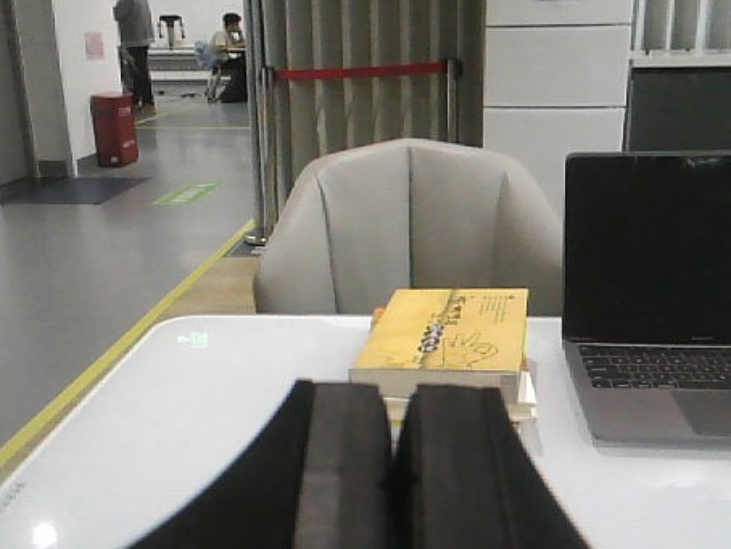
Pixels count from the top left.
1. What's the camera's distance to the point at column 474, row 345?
70.4 cm.
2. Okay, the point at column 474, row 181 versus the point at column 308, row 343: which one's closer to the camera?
The point at column 308, row 343.
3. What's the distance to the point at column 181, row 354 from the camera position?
87.9 cm.
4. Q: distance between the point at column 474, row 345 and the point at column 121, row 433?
32.2 cm.
